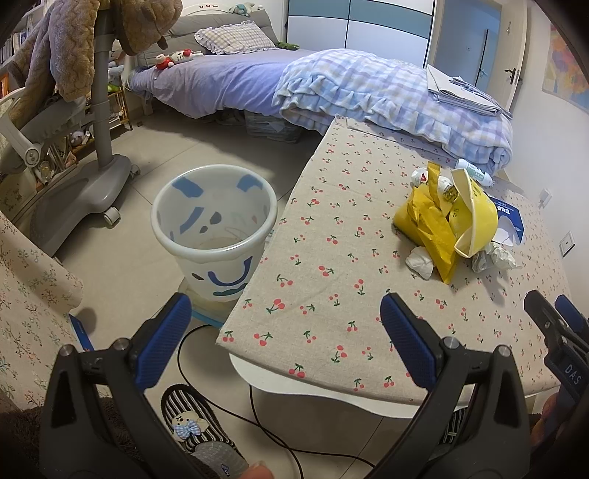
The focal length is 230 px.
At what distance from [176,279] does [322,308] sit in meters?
0.478

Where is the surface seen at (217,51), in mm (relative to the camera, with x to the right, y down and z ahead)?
(-488, -1300, 1189)

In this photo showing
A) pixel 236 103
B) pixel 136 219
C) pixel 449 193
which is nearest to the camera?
pixel 449 193

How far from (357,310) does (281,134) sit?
3.227ft

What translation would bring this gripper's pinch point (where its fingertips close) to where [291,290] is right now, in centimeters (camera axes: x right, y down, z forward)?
(0.6, 2.4, 9.2)

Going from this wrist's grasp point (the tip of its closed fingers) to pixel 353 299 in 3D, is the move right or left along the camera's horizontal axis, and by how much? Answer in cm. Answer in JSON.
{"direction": "right", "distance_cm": 7.0}

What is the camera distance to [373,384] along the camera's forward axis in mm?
157

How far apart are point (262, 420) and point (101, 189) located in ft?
2.932

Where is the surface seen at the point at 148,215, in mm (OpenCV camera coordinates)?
(-487, -59, 696)

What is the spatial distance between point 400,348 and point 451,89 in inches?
24.93

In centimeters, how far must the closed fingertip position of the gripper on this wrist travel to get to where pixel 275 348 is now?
8.4

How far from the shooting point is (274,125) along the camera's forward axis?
0.996 meters

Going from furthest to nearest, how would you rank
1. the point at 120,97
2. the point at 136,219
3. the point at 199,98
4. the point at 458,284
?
the point at 120,97, the point at 199,98, the point at 136,219, the point at 458,284

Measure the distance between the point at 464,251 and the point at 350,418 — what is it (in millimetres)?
419

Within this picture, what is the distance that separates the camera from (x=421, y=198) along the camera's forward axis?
0.809 ft

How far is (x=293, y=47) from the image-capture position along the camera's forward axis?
155.6 centimetres

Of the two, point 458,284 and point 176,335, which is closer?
point 176,335

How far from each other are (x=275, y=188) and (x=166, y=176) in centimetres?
47.3

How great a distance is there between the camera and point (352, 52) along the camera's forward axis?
1.774 ft

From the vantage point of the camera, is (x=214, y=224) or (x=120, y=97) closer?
(x=214, y=224)

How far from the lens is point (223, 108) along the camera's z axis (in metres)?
0.881

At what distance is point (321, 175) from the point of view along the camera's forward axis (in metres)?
0.354

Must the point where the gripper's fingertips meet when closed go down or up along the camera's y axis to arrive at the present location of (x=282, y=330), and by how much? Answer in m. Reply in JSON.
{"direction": "down", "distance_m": 0.055}

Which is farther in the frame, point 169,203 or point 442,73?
point 442,73

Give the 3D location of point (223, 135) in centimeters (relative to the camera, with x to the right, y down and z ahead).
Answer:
(-32.8, -50.7, 108.6)

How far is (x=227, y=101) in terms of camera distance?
0.820 metres

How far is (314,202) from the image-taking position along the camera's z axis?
12.26 inches
